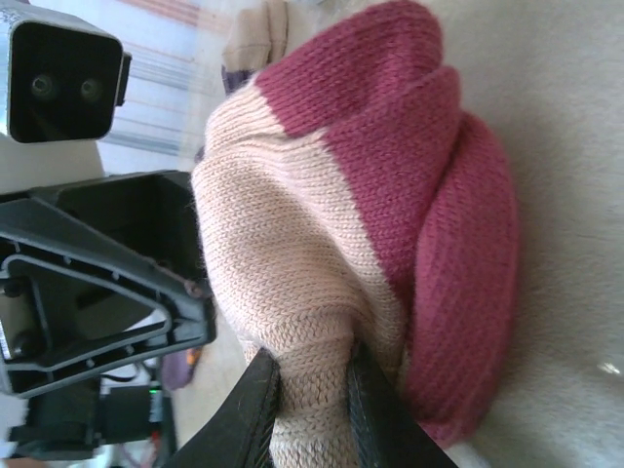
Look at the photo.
Operator: what depth is the spot at pixel (441, 152) at
A) 4.5 cm B) 7.6 cm C) 12.8 cm D) 2.7 cm
Robot: B
Operator: What's the distance to the spot at pixel (286, 254) from the camera position?
A) 4.1 cm B) 8.5 cm
Robot: B
Operator: How far off is the spot at pixel (360, 208) from whoever took this picture?
A) 7.9 cm B) 4.6 cm C) 2.7 cm
Robot: A
Operator: At what distance from the camera does the spot at pixel (226, 306) appear?
A) 17.5 cm B) 8.8 cm C) 12.4 cm
Robot: B
Operator: From the camera, how far is the spot at pixel (36, 302)?
A) 20.1 cm B) 12.7 cm C) 8.0 cm D) 31.8 cm
Robot: B
Operator: what's the real distance the spot at pixel (360, 208) to the spot at pixel (104, 349)
A) 1.5 cm B) 5.2 cm C) 9.6 cm D) 2.8 cm
Robot: C
Operator: From this vantage point, how far off is the spot at pixel (548, 445)?
A) 7.0 cm B) 13.3 cm
Robot: A
